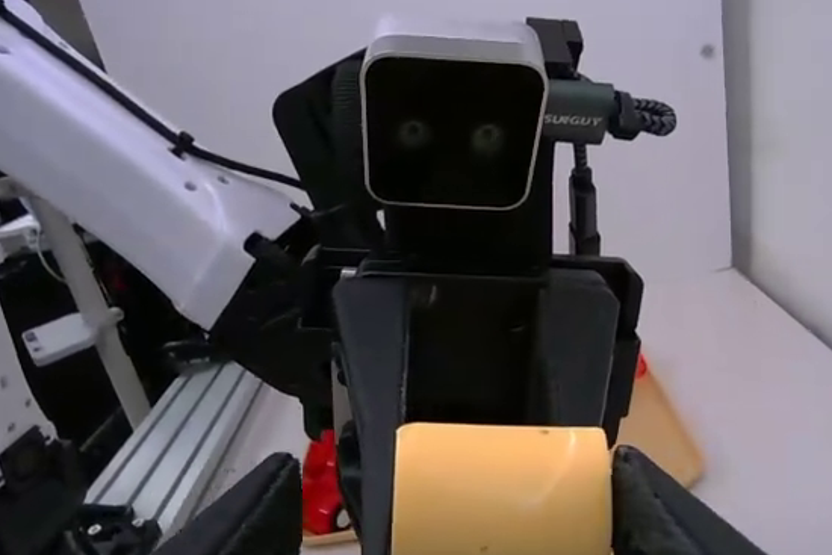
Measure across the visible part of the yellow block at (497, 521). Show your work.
Actual size ~ 3.2 cm
Opposite edges: (392, 521), (611, 521)
Apparent size = 611 - 392 = 219 px
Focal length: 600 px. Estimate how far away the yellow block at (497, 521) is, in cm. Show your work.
Depth = focal length * actual size / apparent size = 600 * 3.2 / 219 = 8.8 cm
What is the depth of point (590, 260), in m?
0.185
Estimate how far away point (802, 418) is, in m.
0.553
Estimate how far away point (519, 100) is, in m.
0.136
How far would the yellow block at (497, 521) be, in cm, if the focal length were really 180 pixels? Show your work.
Depth = focal length * actual size / apparent size = 180 * 3.2 / 219 = 2.6 cm
